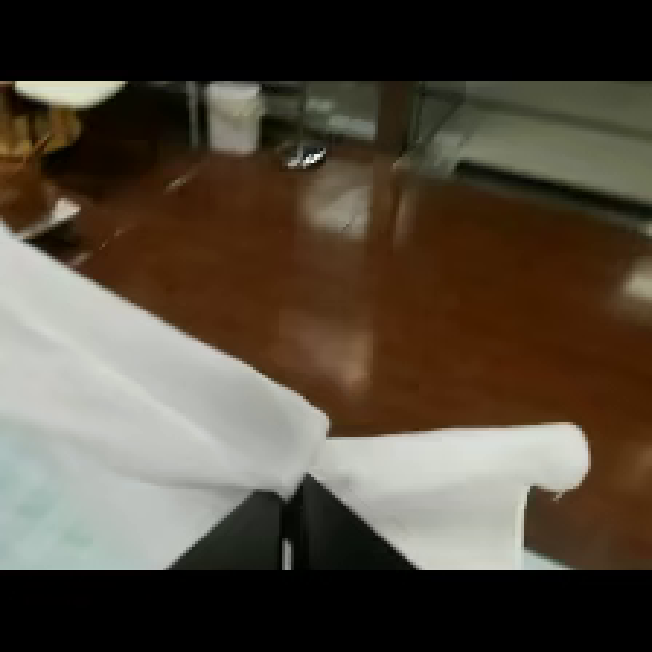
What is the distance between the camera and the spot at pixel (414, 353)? 1019 millimetres
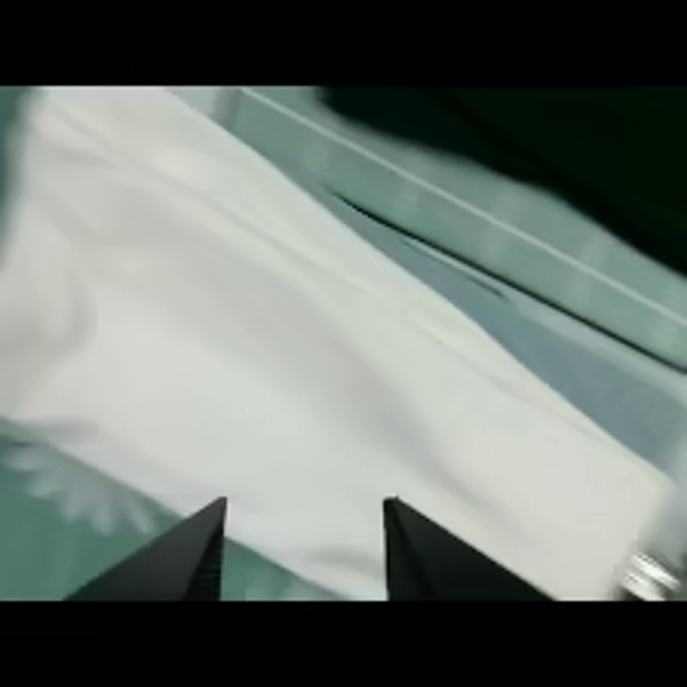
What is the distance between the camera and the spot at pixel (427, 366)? 433 millimetres
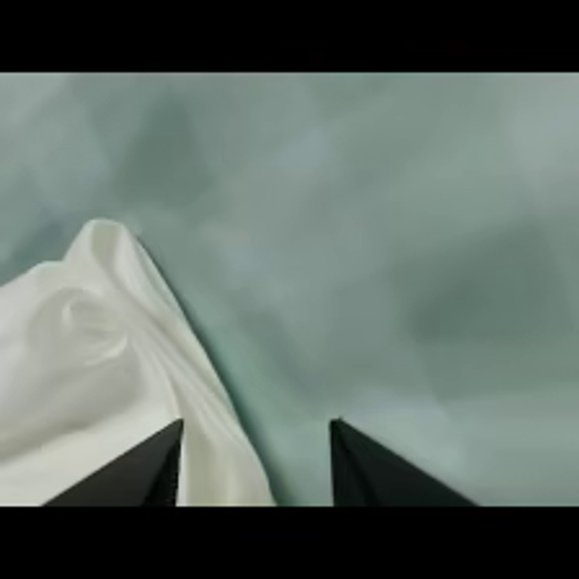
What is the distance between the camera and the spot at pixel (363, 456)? 163 millimetres
